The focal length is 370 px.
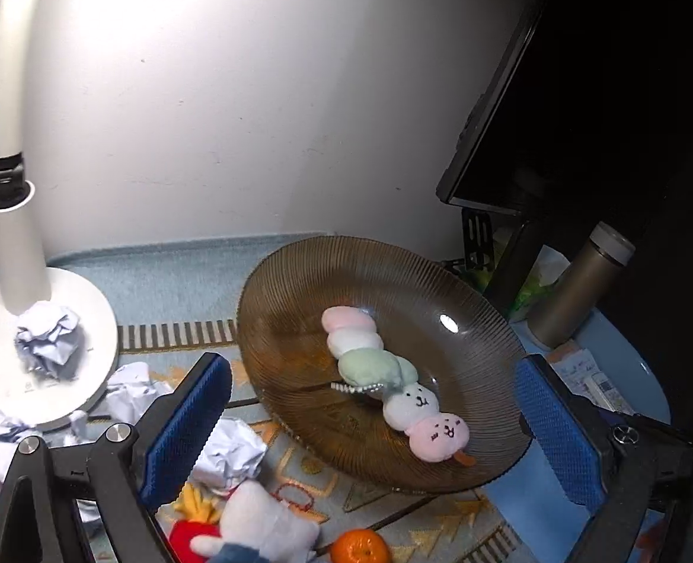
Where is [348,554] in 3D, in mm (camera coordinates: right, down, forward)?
(-2, 171, 180)

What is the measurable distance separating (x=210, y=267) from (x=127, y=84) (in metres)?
0.202

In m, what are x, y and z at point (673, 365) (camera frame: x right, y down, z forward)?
(0.514, 0.148, 0.393)

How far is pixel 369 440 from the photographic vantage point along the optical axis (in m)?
0.277

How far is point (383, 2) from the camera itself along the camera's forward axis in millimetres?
257

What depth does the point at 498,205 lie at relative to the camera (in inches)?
13.71

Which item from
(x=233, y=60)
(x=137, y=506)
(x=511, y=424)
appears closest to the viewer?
(x=137, y=506)

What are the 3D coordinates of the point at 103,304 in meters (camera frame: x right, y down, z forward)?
(-0.208, 0.024, 0.261)

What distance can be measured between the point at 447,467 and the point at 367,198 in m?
0.300

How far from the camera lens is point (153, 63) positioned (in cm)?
21.7

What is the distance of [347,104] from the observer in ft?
1.054

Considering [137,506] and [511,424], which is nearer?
[137,506]

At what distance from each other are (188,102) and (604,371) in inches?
25.10

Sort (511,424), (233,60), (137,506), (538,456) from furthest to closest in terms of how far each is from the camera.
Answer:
(538,456) > (511,424) > (233,60) > (137,506)

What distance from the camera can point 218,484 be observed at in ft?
0.619

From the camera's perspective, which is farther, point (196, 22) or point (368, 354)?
point (368, 354)

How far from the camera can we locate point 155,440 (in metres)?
0.069

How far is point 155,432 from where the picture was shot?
72 millimetres

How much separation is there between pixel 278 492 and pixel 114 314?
0.204 metres

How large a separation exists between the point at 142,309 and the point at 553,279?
0.546 metres

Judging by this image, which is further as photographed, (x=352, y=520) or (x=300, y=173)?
(x=300, y=173)

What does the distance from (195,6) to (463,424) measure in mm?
402

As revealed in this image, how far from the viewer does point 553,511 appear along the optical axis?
26.5cm
